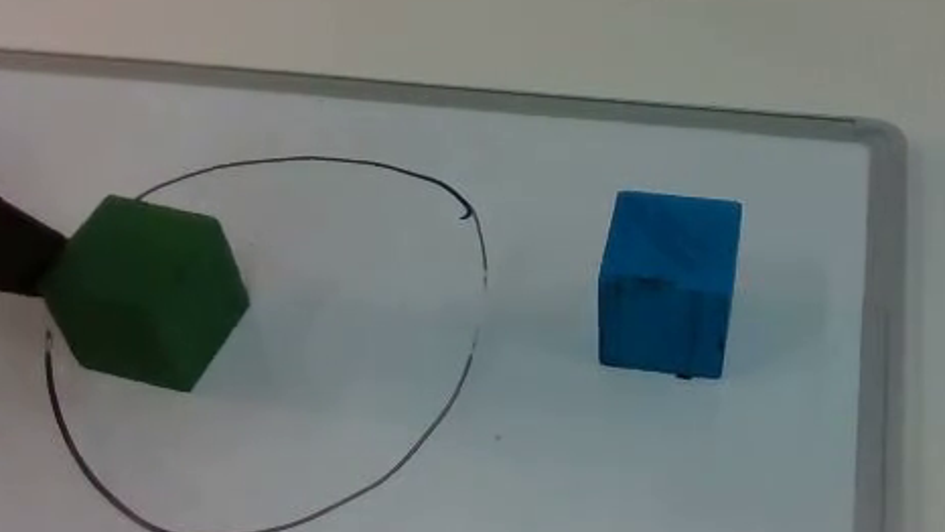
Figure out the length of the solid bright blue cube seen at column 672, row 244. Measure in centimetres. 6.9
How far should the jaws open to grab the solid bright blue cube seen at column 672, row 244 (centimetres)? 4.9
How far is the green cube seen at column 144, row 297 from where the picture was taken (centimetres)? 45.0
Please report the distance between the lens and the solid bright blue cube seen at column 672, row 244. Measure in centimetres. 46.5
